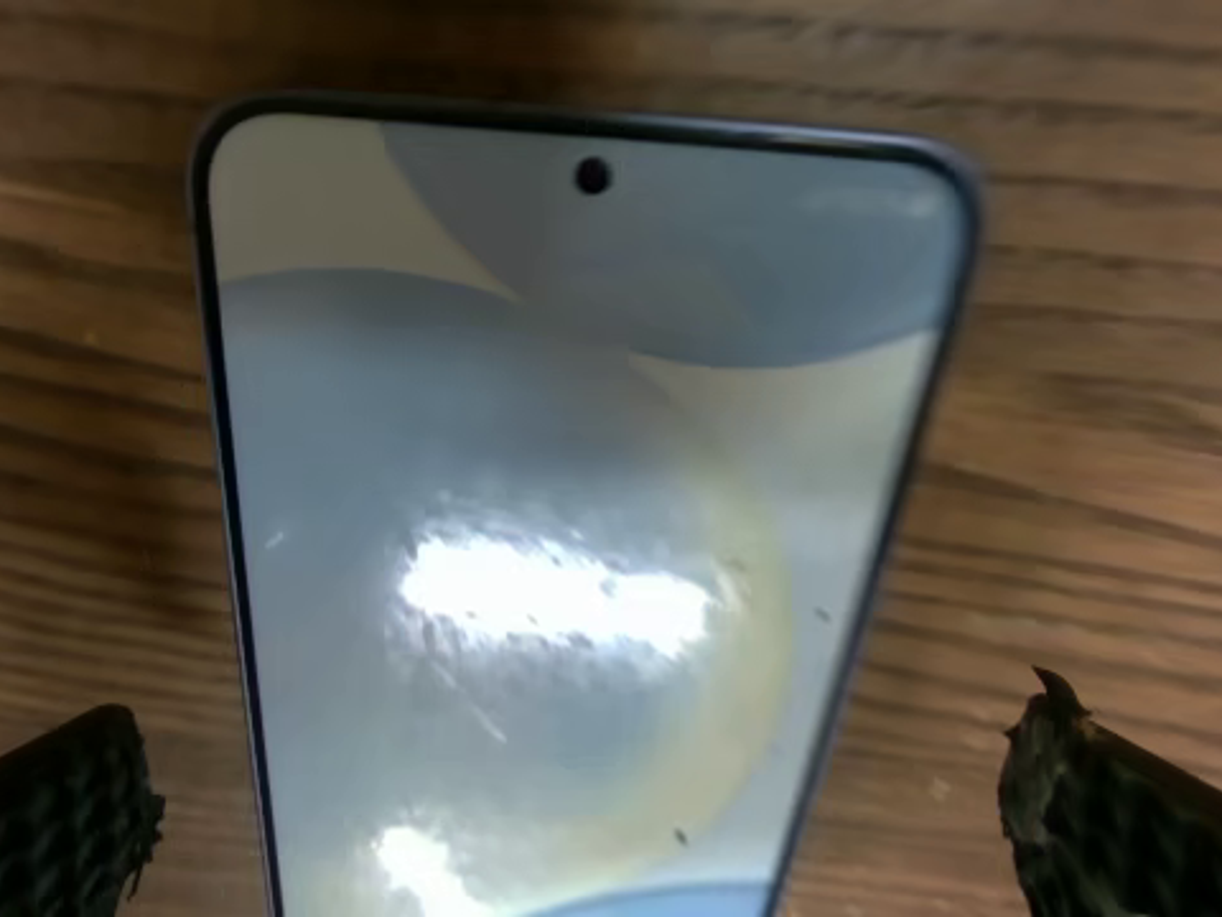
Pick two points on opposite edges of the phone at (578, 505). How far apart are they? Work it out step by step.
Actual size ≈ 8.1 cm
Edge pixels: (225, 505), (894, 505)
Size in pixels = 894 - 225 = 669 px
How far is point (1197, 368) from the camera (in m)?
0.10
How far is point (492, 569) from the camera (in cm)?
10.2
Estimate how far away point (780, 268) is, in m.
0.09
